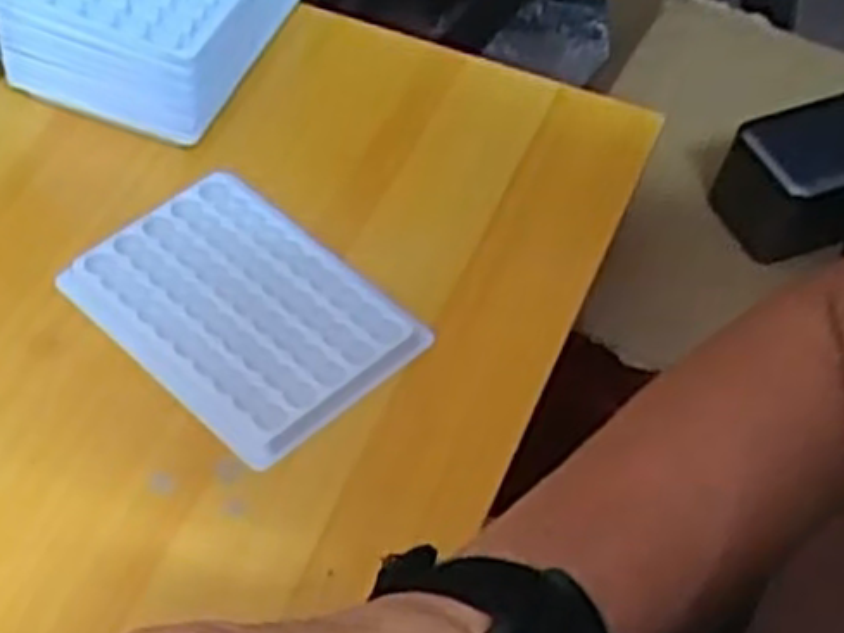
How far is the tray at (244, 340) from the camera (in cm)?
47.7
